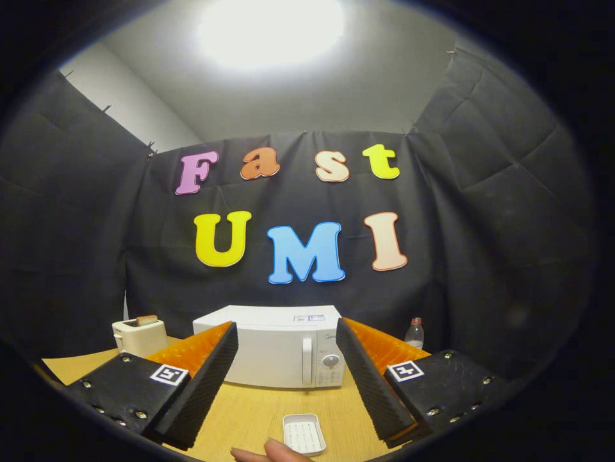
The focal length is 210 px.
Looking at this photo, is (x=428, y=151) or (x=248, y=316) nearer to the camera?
(x=248, y=316)

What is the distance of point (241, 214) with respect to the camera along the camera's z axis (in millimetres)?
1018

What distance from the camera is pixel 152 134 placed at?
1426mm

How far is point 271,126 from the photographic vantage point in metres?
2.178

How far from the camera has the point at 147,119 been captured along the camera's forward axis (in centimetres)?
131.6

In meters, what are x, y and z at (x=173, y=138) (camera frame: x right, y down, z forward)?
(-1.443, -1.213, 1.772)

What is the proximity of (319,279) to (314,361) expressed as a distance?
19.31 inches

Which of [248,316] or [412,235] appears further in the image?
[412,235]

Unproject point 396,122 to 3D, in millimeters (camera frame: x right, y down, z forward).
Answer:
(1084, -1460, 2012)

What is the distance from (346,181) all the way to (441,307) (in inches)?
32.77

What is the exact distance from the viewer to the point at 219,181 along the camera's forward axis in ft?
3.570

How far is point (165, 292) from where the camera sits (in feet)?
2.802

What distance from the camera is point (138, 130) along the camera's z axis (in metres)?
1.231

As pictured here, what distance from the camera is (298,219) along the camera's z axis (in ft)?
3.262

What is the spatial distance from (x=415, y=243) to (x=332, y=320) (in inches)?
23.55

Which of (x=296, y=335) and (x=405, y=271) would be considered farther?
(x=405, y=271)

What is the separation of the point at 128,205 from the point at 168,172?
35.3cm
